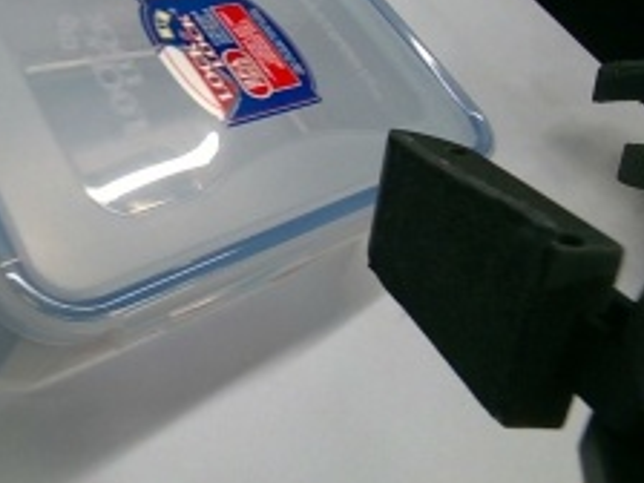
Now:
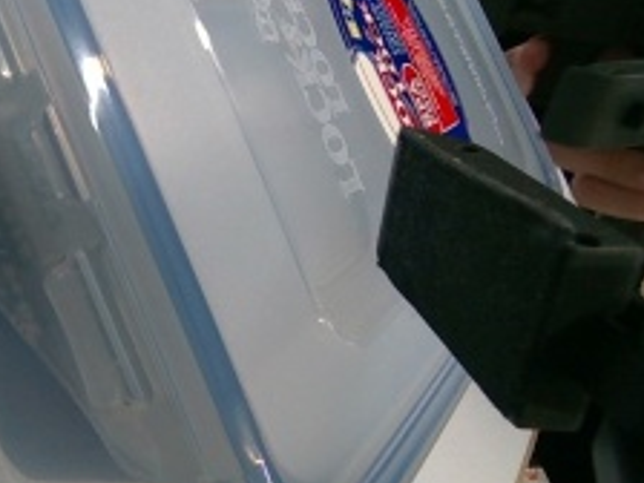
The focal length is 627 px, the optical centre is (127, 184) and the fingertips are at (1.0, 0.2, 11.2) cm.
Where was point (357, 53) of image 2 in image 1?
[165, 46]
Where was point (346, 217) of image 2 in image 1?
[123, 140]
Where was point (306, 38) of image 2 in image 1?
[107, 43]
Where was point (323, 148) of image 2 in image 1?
[111, 105]
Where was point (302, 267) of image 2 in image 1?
[74, 164]
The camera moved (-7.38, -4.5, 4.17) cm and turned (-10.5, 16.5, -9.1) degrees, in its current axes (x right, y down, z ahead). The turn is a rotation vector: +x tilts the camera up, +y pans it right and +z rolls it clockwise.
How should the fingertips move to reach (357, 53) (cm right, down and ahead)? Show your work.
Same point in image 1: (165, 46)
Lens distortion: small
Corrected for the turn = (165, 46) rotated by (10.5, -16.5, 9.1) degrees = (12, -92)
Parallax in x = 12 − 357 = -345 px
Pixels from centre = 12 − 127 = -115 px
Depth = (focal length × move right − pixels from centre × move ahead) / parallax = (627 × (-7.38) − (-115) × 4.17) / (-345) = (-4627.26 − (-479.55)) / (-345) = -4147.71 / (-345) = 12.0 cm
Right of the camera = (x − centre x) × depth / focal length = (357 − 127) × 12.0 / 627 = 4.4 cm
Down from the camera = (y − centre y) × depth / focal length = (53 − 184) × 12.0 / 627 = -2.5 cm
Offset = (right, down, depth) − fingertips = (4.4, -2.5, 12.0) − (1.0, 0.2, 11.2) = (3.4, -2.7, 0.8) cm
Between the fingers? no
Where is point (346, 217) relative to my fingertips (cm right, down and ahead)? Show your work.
Same point in image 1: (123, 140)
Lens distortion: small
Corrected for the turn = (123, 140) rotated by (10.5, -16.5, 9.1) degrees = (-48, 2)
Parallax in x = -48 − 346 = -394 px
Pixels from centre = -48 − 127 = -175 px
Depth = (focal length × move right − pixels from centre × move ahead) / parallax = (627 × (-7.38) − (-175) × 4.17) / (-394) = (-4627.26 − (-729.75)) / (-394) = -3897.51 / (-394) = 9.9 cm
Right of the camera = (x − centre x) × depth / focal length = (346 − 127) × 9.9 / 627 = 3.5 cm
Down from the camera = (y − centre y) × depth / focal length = (217 − 184) × 9.9 / 627 = 0.5 cm
Offset = (right, down, depth) − fingertips = (3.5, 0.5, 9.9) − (1.0, 0.2, 11.2) = (2.5, 0.3, -1.3) cm
Between the fingers? maybe
